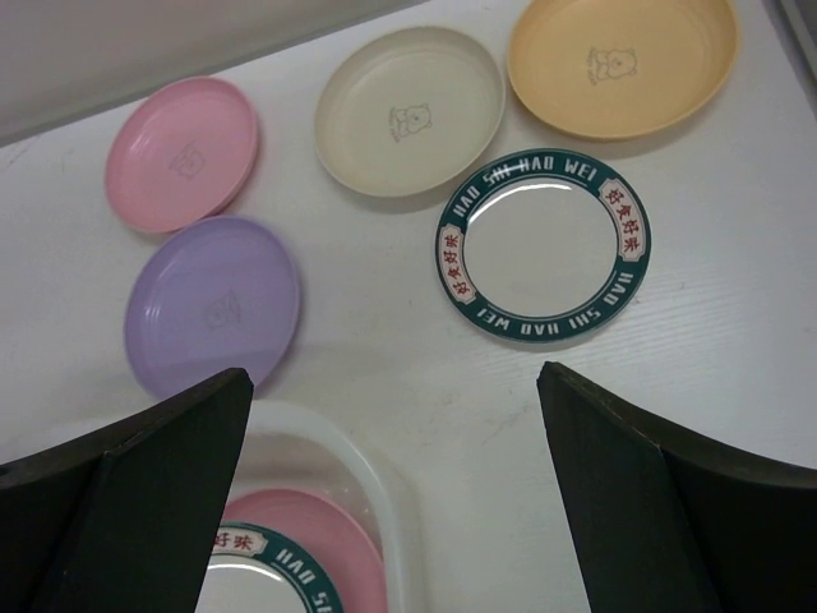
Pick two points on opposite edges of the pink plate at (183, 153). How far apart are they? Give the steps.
True size ≈ 19.6 cm
Opposite edges: (121, 217), (243, 95)
Apparent size = √((243 − 121)² + (217 − 95)²) = 173 px
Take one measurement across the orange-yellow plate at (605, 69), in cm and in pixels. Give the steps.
True size ≈ 19.2 cm
Opposite edges: (508, 69), (730, 69)
Apparent size = 730 − 508 = 222 px
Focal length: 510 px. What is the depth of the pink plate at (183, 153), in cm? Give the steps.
Depth = focal length × true size ÷ apparent size = 510 × 19.6 ÷ 173 = 57.8 cm
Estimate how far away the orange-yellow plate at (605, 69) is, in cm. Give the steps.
Depth = focal length × true size ÷ apparent size = 510 × 19.2 ÷ 222 = 44.1 cm
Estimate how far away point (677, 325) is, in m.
0.403
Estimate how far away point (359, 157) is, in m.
0.519
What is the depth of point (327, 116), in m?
0.536
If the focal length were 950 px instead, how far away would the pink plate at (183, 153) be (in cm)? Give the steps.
Depth = focal length × true size ÷ apparent size = 950 × 19.6 ÷ 173 = 107.6 cm
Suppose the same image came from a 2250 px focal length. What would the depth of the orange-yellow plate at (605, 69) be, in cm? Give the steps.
Depth = focal length × true size ÷ apparent size = 2250 × 19.2 ÷ 222 = 194.6 cm
